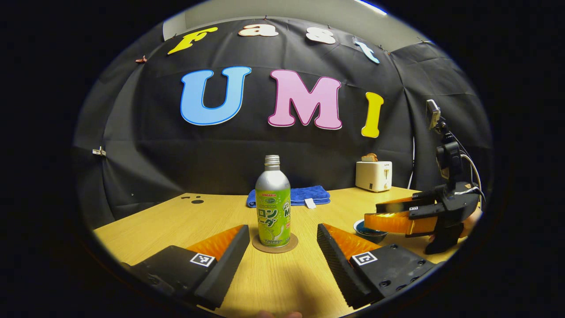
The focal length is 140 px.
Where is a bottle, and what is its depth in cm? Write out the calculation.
Pixel: (273, 184)
Endpoints: (256, 202), (290, 200)
Span in pixels = √((290 − 256)² + (202 − 200)²) = 34 px
True span ≈ 5.9 cm
Depth = focal length × true span / span in pixels = 140 × 5.9 / 34 = 24.3 cm
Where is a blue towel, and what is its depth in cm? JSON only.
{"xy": [314, 192], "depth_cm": 56.2}
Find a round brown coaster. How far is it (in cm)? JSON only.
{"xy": [269, 250], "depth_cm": 22.1}
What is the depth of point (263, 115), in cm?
53.6
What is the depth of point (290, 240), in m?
0.26
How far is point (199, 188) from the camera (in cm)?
56.7
